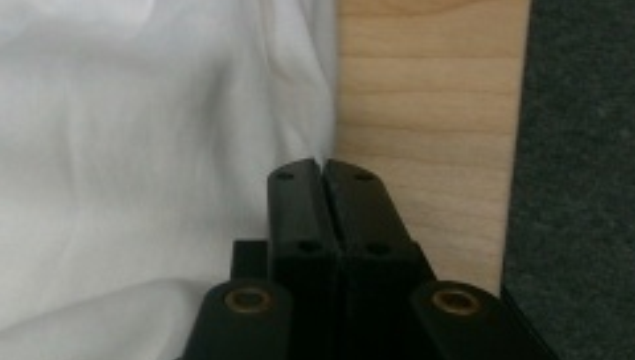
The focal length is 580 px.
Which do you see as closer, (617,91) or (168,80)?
(168,80)

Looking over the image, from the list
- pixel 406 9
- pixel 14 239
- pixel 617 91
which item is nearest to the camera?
pixel 14 239

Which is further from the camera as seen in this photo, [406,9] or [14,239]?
[406,9]

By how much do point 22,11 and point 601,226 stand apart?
886 mm

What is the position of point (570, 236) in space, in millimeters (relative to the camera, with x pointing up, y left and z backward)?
(-82, -359, -862)

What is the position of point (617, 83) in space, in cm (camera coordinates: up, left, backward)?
(15.3, -47.1, -95.7)

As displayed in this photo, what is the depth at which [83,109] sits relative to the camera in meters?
0.112

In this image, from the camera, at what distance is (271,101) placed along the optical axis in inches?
4.89

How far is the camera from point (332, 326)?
0.079m

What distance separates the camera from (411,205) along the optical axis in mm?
127

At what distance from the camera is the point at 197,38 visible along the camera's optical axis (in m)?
0.126

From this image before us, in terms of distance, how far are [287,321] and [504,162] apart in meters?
0.081

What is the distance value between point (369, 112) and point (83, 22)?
0.231 feet

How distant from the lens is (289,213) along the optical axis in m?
0.087

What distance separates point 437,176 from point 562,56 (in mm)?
938

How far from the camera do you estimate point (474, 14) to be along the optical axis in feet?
0.480

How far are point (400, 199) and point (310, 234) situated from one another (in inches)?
1.96

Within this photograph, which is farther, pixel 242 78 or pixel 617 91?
pixel 617 91

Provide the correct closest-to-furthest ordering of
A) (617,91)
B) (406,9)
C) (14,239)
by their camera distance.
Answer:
(14,239), (406,9), (617,91)

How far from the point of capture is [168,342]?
9.5 centimetres

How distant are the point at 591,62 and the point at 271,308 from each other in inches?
40.33

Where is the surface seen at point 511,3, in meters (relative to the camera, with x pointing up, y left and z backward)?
(0.044, -0.048, -0.148)

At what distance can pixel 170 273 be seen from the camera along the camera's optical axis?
104 millimetres
